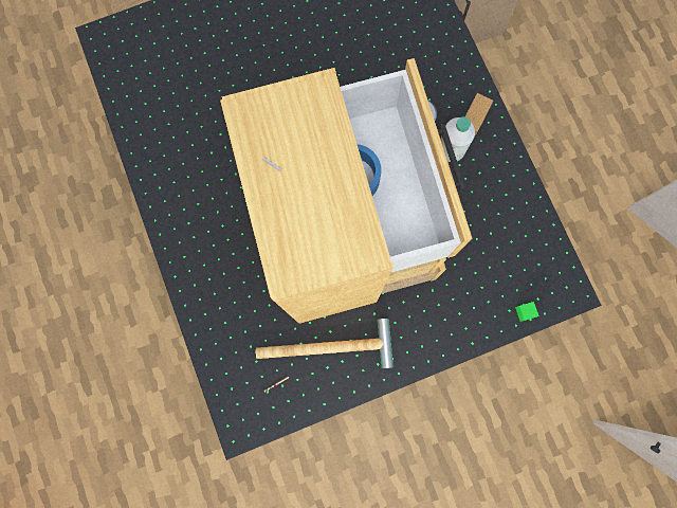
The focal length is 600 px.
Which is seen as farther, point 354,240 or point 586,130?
point 586,130

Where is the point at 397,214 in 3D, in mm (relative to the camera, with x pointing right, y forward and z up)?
(106, 1081, 71)

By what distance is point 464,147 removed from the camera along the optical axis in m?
1.36

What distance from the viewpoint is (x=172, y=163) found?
146.3cm

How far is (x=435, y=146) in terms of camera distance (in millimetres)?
944

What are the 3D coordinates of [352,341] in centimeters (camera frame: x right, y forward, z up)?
(3.2, 136.0, -19.7)

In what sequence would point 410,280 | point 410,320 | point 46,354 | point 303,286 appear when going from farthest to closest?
point 46,354, point 410,320, point 410,280, point 303,286

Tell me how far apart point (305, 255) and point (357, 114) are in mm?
339

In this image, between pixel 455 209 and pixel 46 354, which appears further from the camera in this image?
pixel 46 354

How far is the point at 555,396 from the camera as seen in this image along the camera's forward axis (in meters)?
2.15

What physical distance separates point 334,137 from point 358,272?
0.22m

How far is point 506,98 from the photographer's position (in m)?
2.36

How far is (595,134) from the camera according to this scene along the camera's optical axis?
233.0cm

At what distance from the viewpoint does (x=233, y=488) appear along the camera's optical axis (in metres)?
2.11

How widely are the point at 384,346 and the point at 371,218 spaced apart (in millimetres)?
513

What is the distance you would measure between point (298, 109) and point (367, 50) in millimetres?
646

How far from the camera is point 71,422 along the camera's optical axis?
7.078 ft
